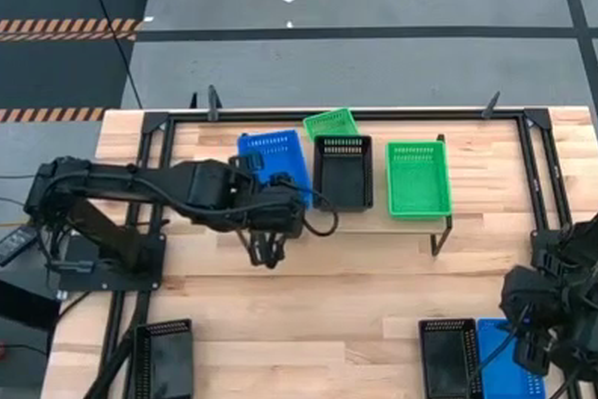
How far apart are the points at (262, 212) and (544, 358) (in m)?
0.433
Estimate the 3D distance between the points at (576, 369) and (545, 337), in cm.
11.8
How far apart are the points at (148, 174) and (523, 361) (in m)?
0.552
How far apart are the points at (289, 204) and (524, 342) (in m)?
0.371
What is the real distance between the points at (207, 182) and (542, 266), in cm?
49.7
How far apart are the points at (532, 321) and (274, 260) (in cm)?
39.4
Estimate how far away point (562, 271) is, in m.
0.730
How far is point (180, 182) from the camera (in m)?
0.607
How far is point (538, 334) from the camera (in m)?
0.674
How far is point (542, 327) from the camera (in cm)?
67.9
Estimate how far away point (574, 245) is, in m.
0.893
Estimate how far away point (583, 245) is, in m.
0.880
